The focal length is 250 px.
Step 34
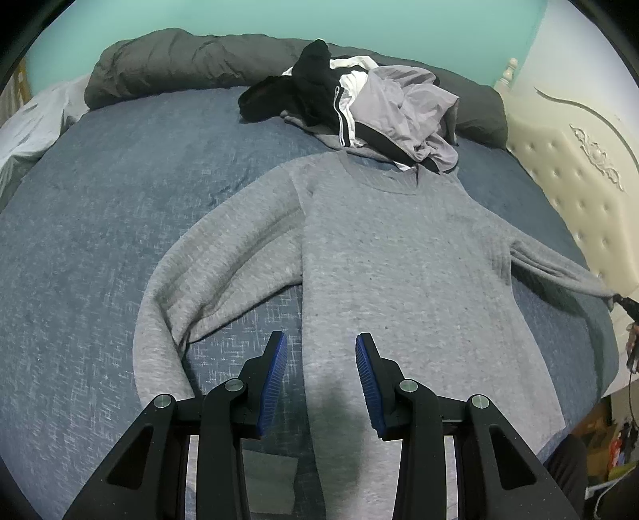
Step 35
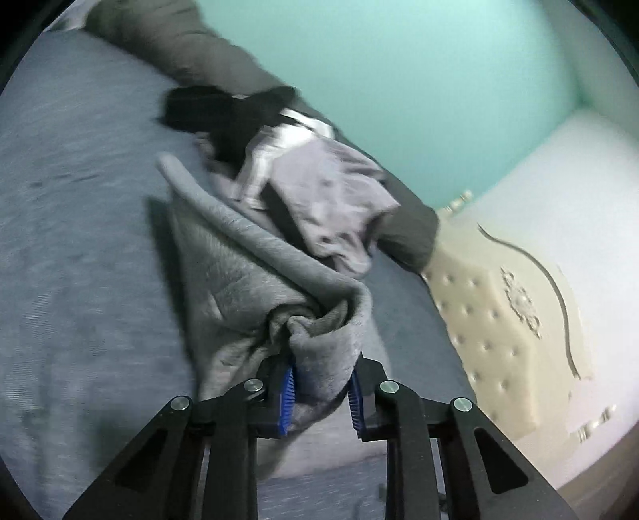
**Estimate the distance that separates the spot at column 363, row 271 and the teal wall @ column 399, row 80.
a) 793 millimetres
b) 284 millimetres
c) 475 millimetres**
a)

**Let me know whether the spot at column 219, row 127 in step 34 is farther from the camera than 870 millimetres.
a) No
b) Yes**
a)

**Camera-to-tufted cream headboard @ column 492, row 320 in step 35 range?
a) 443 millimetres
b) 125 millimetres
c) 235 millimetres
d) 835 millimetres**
d)

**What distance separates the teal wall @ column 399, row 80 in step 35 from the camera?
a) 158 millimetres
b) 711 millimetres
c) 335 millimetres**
b)

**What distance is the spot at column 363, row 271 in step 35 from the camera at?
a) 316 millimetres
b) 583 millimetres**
b)

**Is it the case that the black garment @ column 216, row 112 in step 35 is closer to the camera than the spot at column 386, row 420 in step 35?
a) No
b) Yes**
a)

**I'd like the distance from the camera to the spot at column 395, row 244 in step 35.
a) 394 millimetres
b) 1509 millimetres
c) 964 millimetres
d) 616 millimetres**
c)

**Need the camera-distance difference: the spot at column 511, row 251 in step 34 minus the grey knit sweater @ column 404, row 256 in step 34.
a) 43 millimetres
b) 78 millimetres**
b)

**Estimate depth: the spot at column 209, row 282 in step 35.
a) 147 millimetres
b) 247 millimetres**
a)

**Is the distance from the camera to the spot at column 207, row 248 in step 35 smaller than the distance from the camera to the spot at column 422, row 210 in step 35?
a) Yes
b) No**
a)

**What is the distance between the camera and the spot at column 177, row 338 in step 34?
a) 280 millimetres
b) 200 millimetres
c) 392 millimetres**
b)

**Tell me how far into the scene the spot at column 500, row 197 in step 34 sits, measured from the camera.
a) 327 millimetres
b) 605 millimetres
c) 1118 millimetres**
b)

